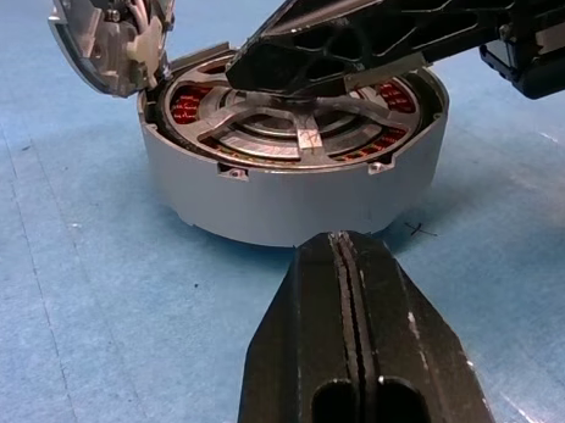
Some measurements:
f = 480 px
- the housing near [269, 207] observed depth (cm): 12.5
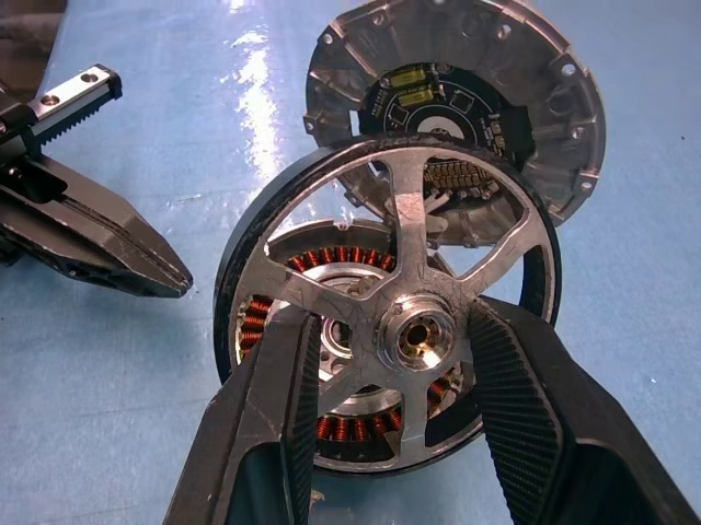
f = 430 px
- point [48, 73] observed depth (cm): 27.9
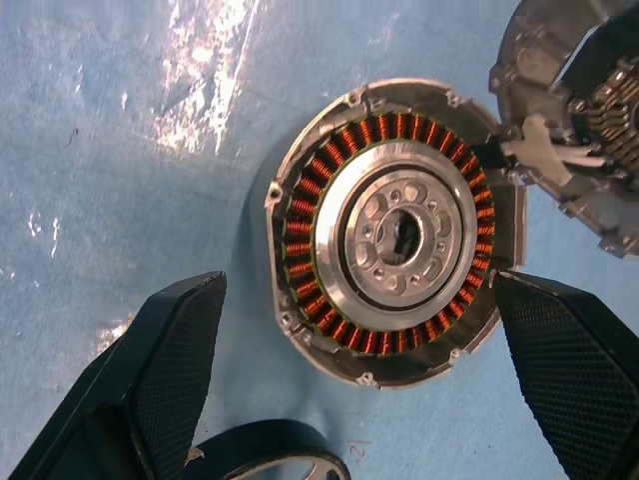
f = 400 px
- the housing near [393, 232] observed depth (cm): 13.3
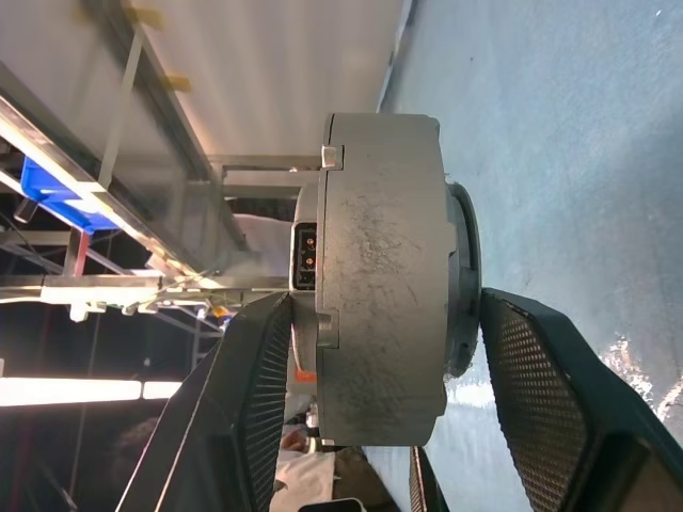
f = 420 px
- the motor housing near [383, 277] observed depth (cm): 9.0
